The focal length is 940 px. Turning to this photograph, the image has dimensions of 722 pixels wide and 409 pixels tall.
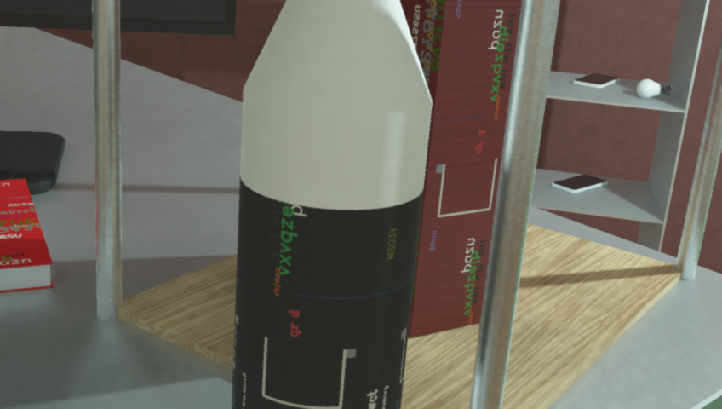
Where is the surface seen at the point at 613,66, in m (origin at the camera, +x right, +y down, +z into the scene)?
(0.765, -0.417, 2.839)

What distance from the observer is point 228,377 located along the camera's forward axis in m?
0.52

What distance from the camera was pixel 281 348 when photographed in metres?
0.38

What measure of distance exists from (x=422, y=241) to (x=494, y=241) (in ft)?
0.48

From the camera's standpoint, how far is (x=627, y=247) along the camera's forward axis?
2.533 ft

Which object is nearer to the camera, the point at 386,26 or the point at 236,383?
the point at 386,26

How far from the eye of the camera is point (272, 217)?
1.186 ft

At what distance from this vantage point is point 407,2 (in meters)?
0.54

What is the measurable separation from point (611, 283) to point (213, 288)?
286mm

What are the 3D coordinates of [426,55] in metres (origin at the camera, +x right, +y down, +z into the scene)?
(0.037, -0.083, 0.525)

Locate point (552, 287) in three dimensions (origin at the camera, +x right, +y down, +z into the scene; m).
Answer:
(0.136, 0.059, 0.664)

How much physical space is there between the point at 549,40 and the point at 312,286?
0.14m

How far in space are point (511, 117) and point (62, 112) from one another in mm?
766

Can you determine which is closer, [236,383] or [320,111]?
[320,111]

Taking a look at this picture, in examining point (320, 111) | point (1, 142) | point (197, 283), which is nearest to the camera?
point (320, 111)

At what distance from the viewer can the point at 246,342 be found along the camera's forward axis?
1.275ft

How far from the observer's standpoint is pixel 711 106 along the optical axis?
0.68 m

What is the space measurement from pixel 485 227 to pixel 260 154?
0.25 m

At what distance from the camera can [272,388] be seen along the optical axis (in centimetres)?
38.3

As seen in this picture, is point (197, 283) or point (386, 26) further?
point (197, 283)

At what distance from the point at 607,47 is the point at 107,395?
2.55 m

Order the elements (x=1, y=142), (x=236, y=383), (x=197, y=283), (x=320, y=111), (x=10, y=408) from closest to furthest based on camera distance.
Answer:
(x=320, y=111), (x=236, y=383), (x=10, y=408), (x=197, y=283), (x=1, y=142)

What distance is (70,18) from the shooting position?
81.4 centimetres
